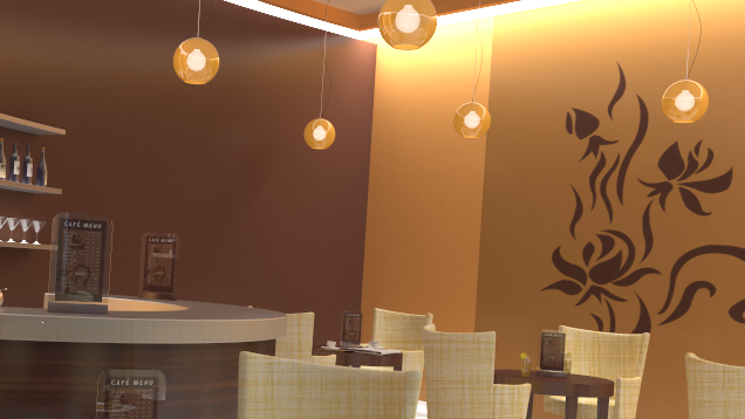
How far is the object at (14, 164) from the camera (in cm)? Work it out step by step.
Endpoints: (16, 143), (12, 181)
Real size ≈ 27.6 cm
Size in pixels = √((16 - 12)² + (181 - 143)²) = 38 px
Focal length ≈ 1040 px
Depth = focal length × real size / size in pixels = 1040 × 27.6 / 38 = 755.4 cm
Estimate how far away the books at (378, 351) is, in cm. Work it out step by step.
Endpoints: (349, 348), (402, 353)
Real size ≈ 45.0 cm
Size in pixels = √((402 - 349)² + (353 - 348)²) = 53 px
Depth = focal length × real size / size in pixels = 1040 × 45.0 / 53 = 883.0 cm
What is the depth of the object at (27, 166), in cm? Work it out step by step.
Endpoints: (29, 145), (26, 183)
Real size ≈ 28.1 cm
Size in pixels = √((29 - 26)² + (183 - 145)²) = 38 px
Depth = focal length × real size / size in pixels = 1040 × 28.1 / 38 = 769.1 cm
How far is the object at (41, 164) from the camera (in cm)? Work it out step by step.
Endpoints: (42, 147), (42, 186)
Real size ≈ 29.4 cm
Size in pixels = 186 - 147 = 39 px
Depth = focal length × real size / size in pixels = 1040 × 29.4 / 39 = 784.0 cm
